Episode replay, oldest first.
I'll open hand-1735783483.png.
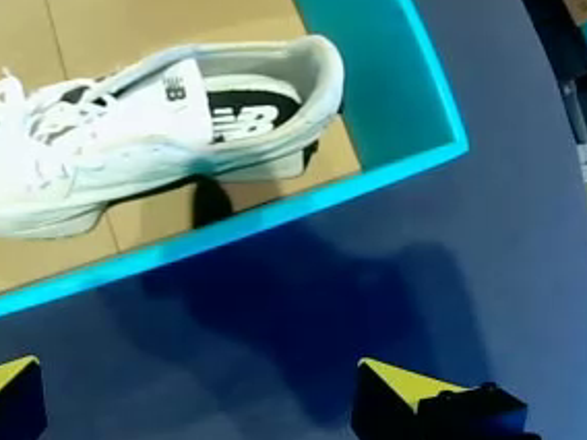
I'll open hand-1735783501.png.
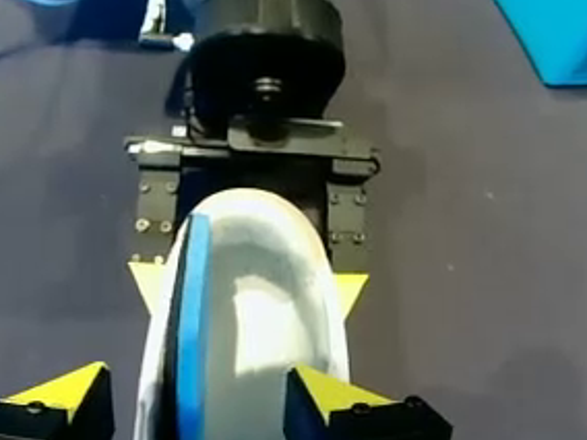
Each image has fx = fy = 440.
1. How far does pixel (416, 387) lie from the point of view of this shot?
9.5 inches
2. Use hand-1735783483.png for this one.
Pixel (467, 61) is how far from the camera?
16.4 inches
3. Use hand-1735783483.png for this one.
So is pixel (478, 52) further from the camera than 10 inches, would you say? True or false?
true
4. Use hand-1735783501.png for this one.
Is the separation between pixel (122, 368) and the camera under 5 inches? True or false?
false
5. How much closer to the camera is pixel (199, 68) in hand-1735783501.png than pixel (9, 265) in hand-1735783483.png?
4.4 inches
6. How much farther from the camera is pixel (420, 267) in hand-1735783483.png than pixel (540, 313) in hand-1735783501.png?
5.2 inches
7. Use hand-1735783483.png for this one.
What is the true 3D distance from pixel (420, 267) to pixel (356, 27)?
8.5 inches
